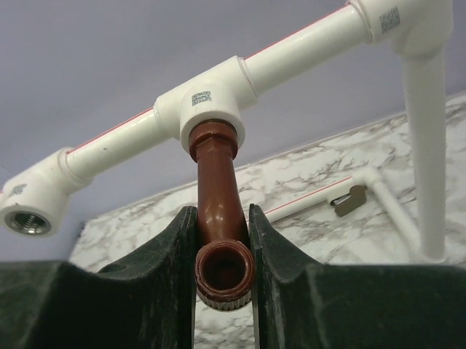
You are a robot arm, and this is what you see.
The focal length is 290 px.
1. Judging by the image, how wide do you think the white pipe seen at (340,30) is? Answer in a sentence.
In reality, the white pipe seen at (340,30) is 2.1 cm wide.
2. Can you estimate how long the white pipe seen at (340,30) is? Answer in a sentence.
In the real world, the longest dimension of the white pipe seen at (340,30) is about 6.7 cm.
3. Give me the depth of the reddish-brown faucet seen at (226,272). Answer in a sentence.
The camera's distance to the reddish-brown faucet seen at (226,272) comes out to 10.6 cm.
